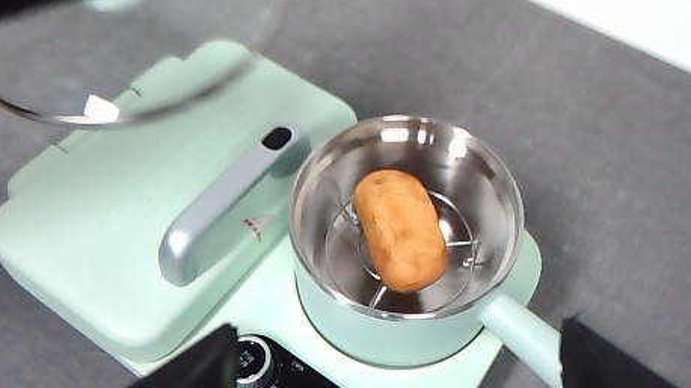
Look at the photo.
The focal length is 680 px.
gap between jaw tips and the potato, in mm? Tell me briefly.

About 330 millimeters straight-line.

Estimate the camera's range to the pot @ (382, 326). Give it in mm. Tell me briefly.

Somewhere near 417 millimeters.

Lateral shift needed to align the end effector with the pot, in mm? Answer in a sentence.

My estimate is 9 millimeters to the left.

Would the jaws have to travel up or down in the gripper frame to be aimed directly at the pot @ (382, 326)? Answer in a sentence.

Shift down.

